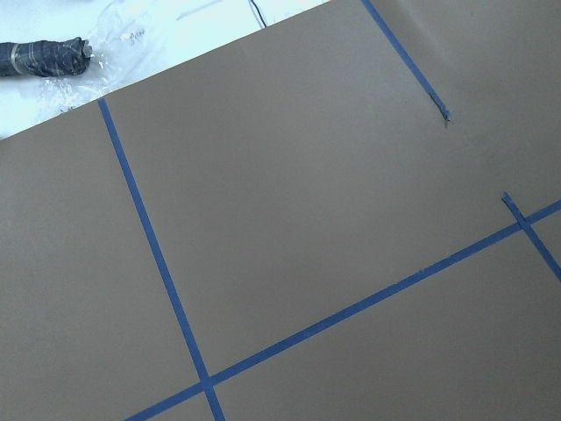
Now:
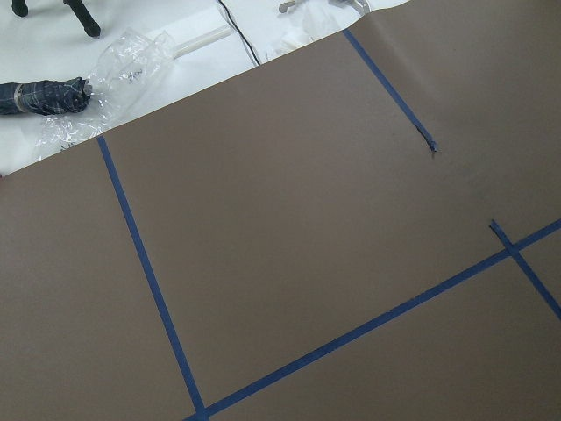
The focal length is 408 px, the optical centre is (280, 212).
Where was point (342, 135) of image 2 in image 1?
[352, 102]
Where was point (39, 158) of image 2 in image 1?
[39, 121]
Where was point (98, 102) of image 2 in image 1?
[98, 64]
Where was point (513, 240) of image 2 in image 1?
[525, 214]
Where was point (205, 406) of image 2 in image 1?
[210, 375]
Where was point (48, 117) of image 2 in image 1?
[47, 80]
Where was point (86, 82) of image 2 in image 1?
[86, 42]
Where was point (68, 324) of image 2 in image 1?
[71, 291]
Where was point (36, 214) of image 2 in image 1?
[36, 179]
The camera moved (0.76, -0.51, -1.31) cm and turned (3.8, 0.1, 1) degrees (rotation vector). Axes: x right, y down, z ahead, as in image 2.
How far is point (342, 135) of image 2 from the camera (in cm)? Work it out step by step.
Match in image 1: (352, 102)
Lens distortion: small
With the camera's turn undone = (352, 102) rotated by (-3.8, -0.1, -1) degrees = (348, 129)
Parallax in x = 348 - 342 = 6 px, too small to triangulate
Estimated depth ≈ 55.8 cm
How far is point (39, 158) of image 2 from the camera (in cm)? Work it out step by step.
Match in image 1: (39, 121)
Lens distortion: small
With the camera's turn undone = (39, 121) rotated by (-3.8, -0.1, -1) degrees = (40, 153)
Parallax in y = 153 - 158 = -5 px, too small to triangulate
Estimated depth ≈ 69.0 cm
